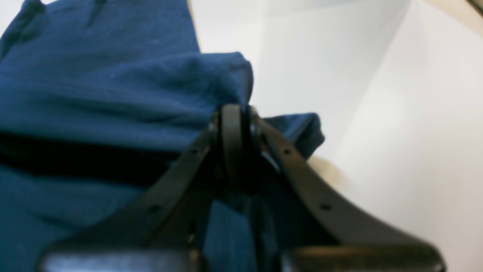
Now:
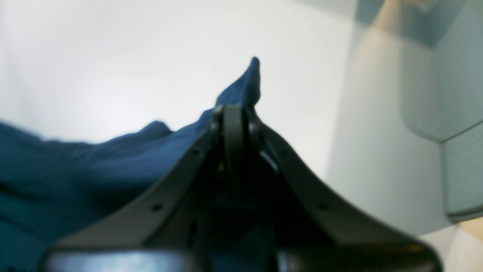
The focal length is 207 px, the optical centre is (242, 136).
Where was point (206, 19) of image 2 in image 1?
out of view
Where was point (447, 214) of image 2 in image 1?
out of view
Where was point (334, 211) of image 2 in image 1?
on the gripper
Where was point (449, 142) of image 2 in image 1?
out of view
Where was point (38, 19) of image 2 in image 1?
out of view
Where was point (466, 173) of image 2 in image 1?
out of view
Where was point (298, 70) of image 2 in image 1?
out of view
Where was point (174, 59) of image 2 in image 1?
out of view
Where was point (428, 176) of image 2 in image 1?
out of view
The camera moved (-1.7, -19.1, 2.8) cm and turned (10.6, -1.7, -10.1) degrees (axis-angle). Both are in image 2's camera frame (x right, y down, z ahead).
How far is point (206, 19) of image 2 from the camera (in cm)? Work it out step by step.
Same point in image 1: out of view, so can't triangulate
Depth by eye: about 31.5 cm
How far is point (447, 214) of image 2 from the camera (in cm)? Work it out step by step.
Same point in image 1: out of view, so can't triangulate
Depth by eye: about 24.2 cm
